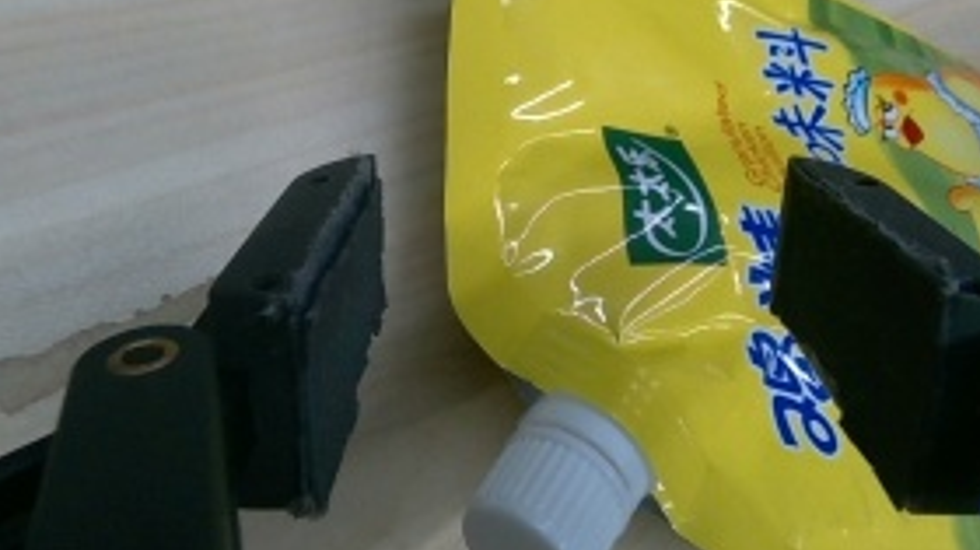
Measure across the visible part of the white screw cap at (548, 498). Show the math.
Actual span ≈ 2.1 cm
Edge pixels: (495, 466), (618, 540)
Span in the image = √((618 - 495)² + (540 - 466)²) = 144 px
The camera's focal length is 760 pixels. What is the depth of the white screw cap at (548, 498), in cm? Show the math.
Distance = focal length × actual span / span in the image = 760 × 2.1 / 144 = 11.1 cm
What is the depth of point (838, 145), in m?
0.177
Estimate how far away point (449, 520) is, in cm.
13.3
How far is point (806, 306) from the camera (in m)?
0.094
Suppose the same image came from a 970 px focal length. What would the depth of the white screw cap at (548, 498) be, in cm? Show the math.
Distance = focal length × actual span / span in the image = 970 × 2.1 / 144 = 14.1 cm
